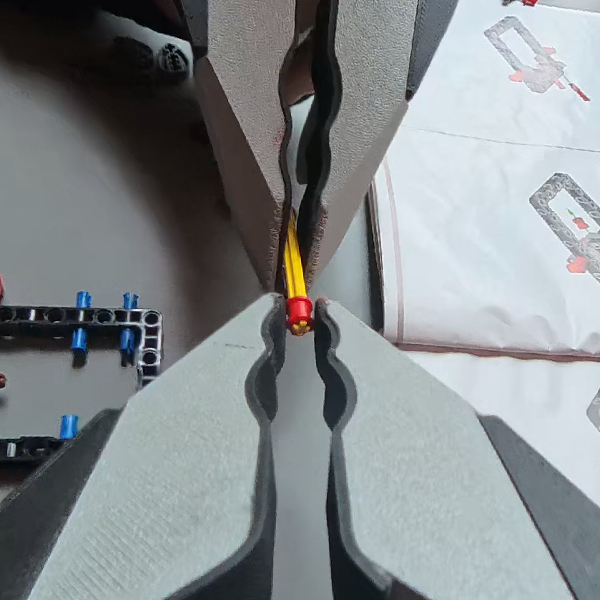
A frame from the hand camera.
In terms of distance to the camera, which is greater: the spot at pixel [139, 338] or the spot at pixel [296, 272]? In this photo, of the spot at pixel [139, 338] and the spot at pixel [296, 272], the more distant one is the spot at pixel [139, 338].
Does the spot at pixel [549, 36] lie beyond 90 cm of the camera? Write 1 for yes and 0 for no. 0
How far does the spot at pixel [446, 585] sit from the spot at pixel [296, 272]? A rough figure will do. distance from the spot at pixel [296, 272] to the spot at pixel [446, 585] is roughly 11 cm
dist the spot at pixel [9, 75] to the spot at pixel [13, 200]? A rough figure will do. The direct distance between the spot at pixel [9, 75] and the spot at pixel [13, 200] works out to 8 cm.
Where along the depth axis is the spot at pixel [446, 585], counting from the camera? A rough figure will do. The camera sees the spot at pixel [446, 585] at a depth of 7 cm.
I'd like the distance from the camera to the spot at pixel [9, 75]. A rough figure will do. Looking through the camera, the spot at pixel [9, 75] is about 28 cm away.
